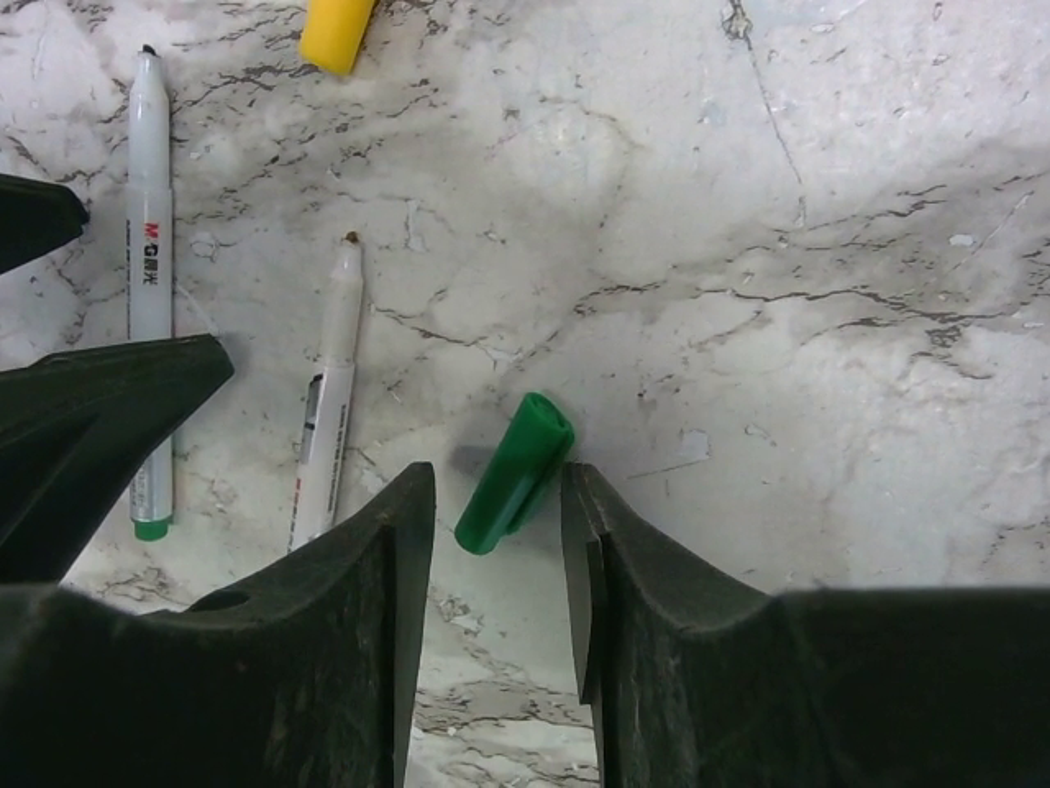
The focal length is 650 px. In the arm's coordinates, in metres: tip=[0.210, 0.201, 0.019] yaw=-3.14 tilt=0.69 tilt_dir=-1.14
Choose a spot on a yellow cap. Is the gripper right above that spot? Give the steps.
Yellow cap: at (325, 40)
Spot straight below the gripper: (498, 476)
Gap right in the picture: about -0.034 m
Gap up in the picture: about 0.093 m
Picture right, in the arm's axes = (cos(yaw), sin(yaw)) = (cos(-3.14), sin(-3.14)) = (-1.000, -0.002)
Picture up, in the arm's axes = (-sin(yaw), cos(yaw)) = (0.002, -1.000)
Move = gap right * picture right + gap up * picture up = -0.034 * (-1.000, -0.002) + 0.093 * (0.002, -1.000) = (0.034, -0.093) m
Target = tip + move = (0.210, 0.201) + (0.034, -0.093) = (0.244, 0.108) m
Distance to move = sqrt(0.034^2 + (-0.093)^2) = 0.099 m
Lined up (within 0.02 m)? 0.099 >= 0.02, so no
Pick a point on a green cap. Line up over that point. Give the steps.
Green cap: at (537, 442)
Spot straight below the gripper: (498, 476)
Gap right in the picture: about 0.009 m
Gap up in the picture: about 0.010 m
Picture right, in the arm's axes = (cos(yaw), sin(yaw)) = (cos(-3.14), sin(-3.14)) = (-1.000, -0.002)
Picture up, in the arm's axes = (-sin(yaw), cos(yaw)) = (0.002, -1.000)
Move = gap right * picture right + gap up * picture up = 0.009 * (-1.000, -0.002) + 0.010 * (0.002, -1.000) = (-0.009, -0.010) m
Target = tip + move = (0.210, 0.201) + (-0.009, -0.010) = (0.201, 0.191) m
Distance to move = sqrt((-0.009)^2 + (-0.010)^2) = 0.013 m
Lined up before moving (within 0.02 m)? 0.013 < 0.02, so yes
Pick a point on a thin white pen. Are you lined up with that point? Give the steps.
Thin white pen: at (325, 426)
Spot straight below the gripper: (498, 476)
Gap right in the picture: about -0.044 m
Gap up in the picture: about 0.009 m
Picture right, in the arm's axes = (cos(yaw), sin(yaw)) = (cos(-3.14), sin(-3.14)) = (-1.000, -0.002)
Picture up, in the arm's axes = (-sin(yaw), cos(yaw)) = (0.002, -1.000)
Move = gap right * picture right + gap up * picture up = -0.044 * (-1.000, -0.002) + 0.009 * (0.002, -1.000) = (0.044, -0.009) m
Target = tip + move = (0.210, 0.201) + (0.044, -0.009) = (0.254, 0.192) m
Distance to move = sqrt(0.044^2 + (-0.009)^2) = 0.045 m
Lined up (within 0.02 m)? 0.045 >= 0.02, so no
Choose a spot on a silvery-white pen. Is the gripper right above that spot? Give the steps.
Silvery-white pen: at (148, 99)
Spot straight below the gripper: (498, 476)
Gap right in the picture: about -0.089 m
Gap up in the picture: about 0.086 m
Picture right, in the arm's axes = (cos(yaw), sin(yaw)) = (cos(-3.14), sin(-3.14)) = (-1.000, -0.002)
Picture up, in the arm's axes = (-sin(yaw), cos(yaw)) = (0.002, -1.000)
Move = gap right * picture right + gap up * picture up = -0.089 * (-1.000, -0.002) + 0.086 * (0.002, -1.000) = (0.089, -0.086) m
Target = tip + move = (0.210, 0.201) + (0.089, -0.086) = (0.299, 0.115) m
Distance to move = sqrt(0.089^2 + (-0.086)^2) = 0.124 m
Lined up (within 0.02 m)? 0.124 >= 0.02, so no
